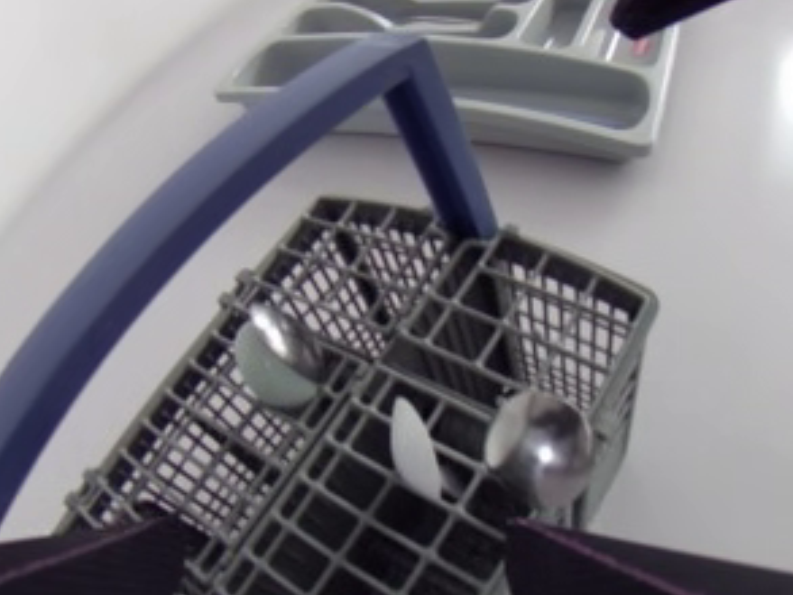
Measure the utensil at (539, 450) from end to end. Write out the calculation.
Real size ≈ 2.4 cm
Edges: (512, 486), (572, 409)
Size in pixels = sqrt((572 - 512)^2 + (486 - 409)^2) = 98 px
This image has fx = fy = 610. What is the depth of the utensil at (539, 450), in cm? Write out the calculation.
Depth = focal length * real size / size in pixels = 610 * 2.4 / 98 = 14.9 cm
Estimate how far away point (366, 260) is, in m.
0.232
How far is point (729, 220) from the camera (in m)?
0.321
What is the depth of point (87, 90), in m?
0.648
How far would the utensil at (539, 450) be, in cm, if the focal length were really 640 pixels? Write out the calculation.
Depth = focal length * real size / size in pixels = 640 * 2.4 / 98 = 15.7 cm
